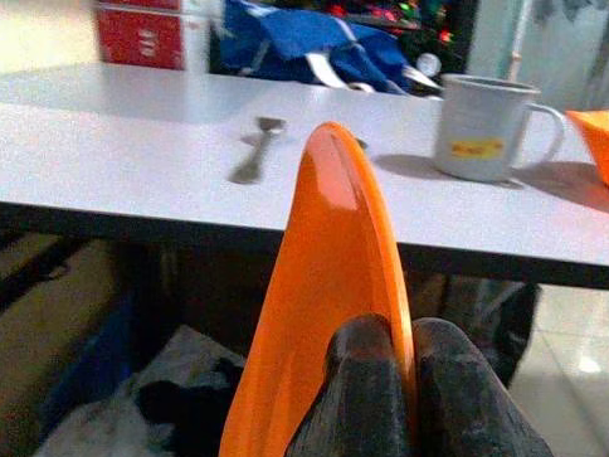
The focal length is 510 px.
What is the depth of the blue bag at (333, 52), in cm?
102.5
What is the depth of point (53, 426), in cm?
73.0
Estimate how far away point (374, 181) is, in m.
0.112
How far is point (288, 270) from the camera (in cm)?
20.7
